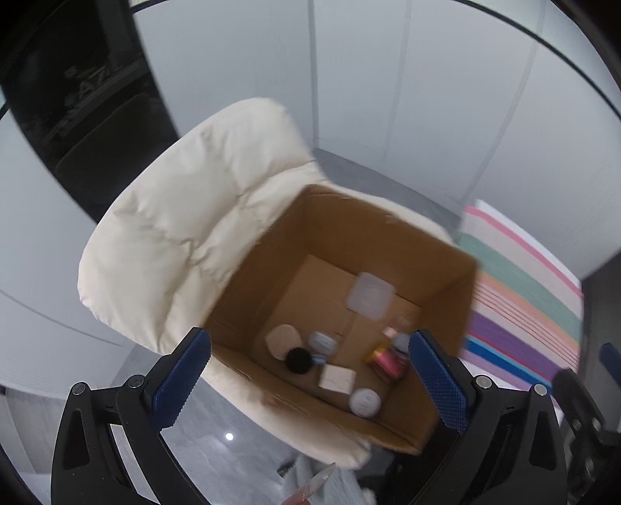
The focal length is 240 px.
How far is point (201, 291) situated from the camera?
394 mm

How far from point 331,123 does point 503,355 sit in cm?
127.1

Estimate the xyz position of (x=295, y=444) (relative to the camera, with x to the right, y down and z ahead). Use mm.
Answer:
(-19, 260, 272)

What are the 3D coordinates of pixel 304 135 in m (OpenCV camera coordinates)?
(-0.025, -0.703, 1.187)

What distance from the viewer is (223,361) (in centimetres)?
23.3

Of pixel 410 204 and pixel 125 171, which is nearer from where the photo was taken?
pixel 125 171

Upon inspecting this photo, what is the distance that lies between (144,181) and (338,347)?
451mm

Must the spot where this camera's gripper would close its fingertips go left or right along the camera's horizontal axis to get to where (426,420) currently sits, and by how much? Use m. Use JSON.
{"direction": "right", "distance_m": 0.142}

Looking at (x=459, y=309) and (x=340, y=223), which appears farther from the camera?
(x=340, y=223)

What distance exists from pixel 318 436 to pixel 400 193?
1177 millimetres

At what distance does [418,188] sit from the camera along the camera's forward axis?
3.719 feet

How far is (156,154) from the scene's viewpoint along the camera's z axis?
0.573m

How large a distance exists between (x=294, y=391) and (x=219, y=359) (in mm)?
159

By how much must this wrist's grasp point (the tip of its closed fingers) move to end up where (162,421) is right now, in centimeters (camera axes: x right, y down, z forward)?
(-5.0, 2.0, -7.3)

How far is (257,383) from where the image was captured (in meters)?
0.230

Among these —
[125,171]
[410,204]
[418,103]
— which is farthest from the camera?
[410,204]

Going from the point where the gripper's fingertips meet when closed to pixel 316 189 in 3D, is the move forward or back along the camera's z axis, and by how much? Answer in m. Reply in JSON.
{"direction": "forward", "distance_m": 0.222}

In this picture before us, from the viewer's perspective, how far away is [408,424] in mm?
253

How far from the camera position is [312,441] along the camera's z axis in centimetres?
27.4

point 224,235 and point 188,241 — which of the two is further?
point 224,235

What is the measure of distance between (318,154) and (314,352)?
1212mm

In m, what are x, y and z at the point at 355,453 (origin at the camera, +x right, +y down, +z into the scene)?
(0.072, 0.291, 0.276)

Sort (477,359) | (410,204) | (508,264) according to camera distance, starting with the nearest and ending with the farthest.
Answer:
1. (477,359)
2. (508,264)
3. (410,204)

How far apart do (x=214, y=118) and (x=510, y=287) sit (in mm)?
749

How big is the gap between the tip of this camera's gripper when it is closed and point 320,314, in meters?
0.352

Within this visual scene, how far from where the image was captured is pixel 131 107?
40.4 centimetres

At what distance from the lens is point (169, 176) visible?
316 millimetres
